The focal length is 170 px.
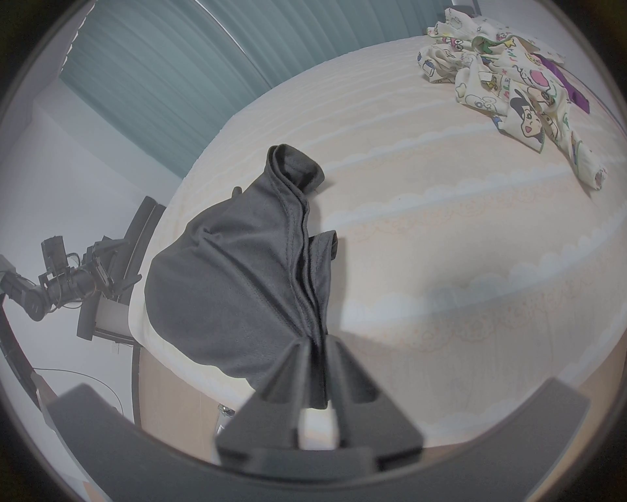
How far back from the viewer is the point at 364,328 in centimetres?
9.4

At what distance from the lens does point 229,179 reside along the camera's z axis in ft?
1.003

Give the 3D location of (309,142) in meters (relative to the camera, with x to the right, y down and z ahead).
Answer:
(-0.005, -0.160, 0.223)

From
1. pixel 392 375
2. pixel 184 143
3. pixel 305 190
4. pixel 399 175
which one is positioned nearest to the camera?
pixel 392 375

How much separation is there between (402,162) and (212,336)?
0.770 feet

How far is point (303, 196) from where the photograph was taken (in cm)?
13.6

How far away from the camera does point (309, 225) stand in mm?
151

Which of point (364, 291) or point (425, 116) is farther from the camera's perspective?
point (425, 116)

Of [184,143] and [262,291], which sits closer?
[262,291]

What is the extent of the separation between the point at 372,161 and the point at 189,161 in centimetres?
236.2

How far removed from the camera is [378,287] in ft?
0.334

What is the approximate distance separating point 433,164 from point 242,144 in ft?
1.463

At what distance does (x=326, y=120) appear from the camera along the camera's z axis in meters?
0.235

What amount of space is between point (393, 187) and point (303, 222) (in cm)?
8.0

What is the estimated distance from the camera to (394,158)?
0.140m

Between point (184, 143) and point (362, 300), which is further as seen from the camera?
point (184, 143)

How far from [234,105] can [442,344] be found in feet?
6.250

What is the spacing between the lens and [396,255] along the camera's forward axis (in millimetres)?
105

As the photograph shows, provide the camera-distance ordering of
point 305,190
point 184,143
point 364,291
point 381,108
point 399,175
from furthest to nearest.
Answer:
point 184,143 → point 381,108 → point 305,190 → point 399,175 → point 364,291

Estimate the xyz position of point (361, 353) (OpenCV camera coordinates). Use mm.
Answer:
(29, 60, 89)

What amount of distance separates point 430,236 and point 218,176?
0.433m

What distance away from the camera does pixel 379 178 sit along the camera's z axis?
0.139m

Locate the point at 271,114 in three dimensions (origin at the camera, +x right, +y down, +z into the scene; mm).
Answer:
(-123, -403, 410)
